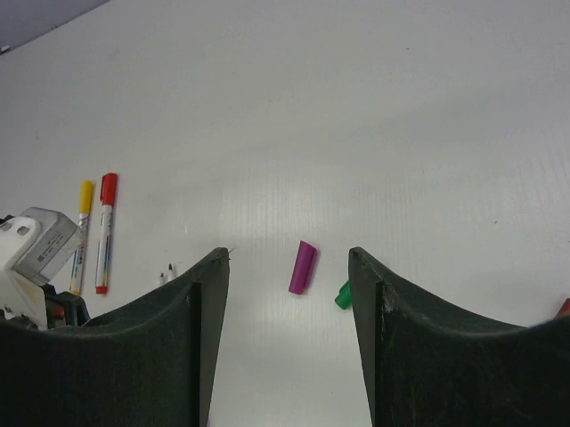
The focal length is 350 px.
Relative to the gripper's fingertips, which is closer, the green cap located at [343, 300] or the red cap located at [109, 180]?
The green cap.
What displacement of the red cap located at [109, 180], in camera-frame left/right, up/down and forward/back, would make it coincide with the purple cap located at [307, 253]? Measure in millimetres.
224 mm right; 72 mm down; 128 mm back.
